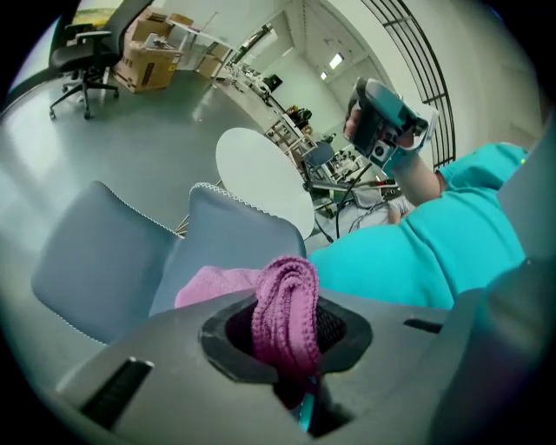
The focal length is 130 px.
Point x=225, y=161 — depth? Tell me briefly.
Roughly 33.2 cm.
79 cm: is point x=275, y=165 farther than that from the camera? Yes or no?
No
Looking at this photo, what's the depth of point x=193, y=126? Tell me briefly.
Approximately 106.6 cm.
Relative to the camera, is point x=165, y=157 farther off than point x=378, y=153? Yes or no?
Yes
Now find how far point x=275, y=165 is from point x=165, y=157. Tell me briefly.
Close to 94.3 cm.
How far off is point x=286, y=211 from point x=193, y=126? Tell me briefly.
Roughly 149.1 cm in a straight line.
Would you say point x=268, y=189 sits under 20 cm away from the camera? Yes or no?
No
Estimate the camera's range to point x=286, y=211. Tell me briefly.
About 47.1 cm from the camera.
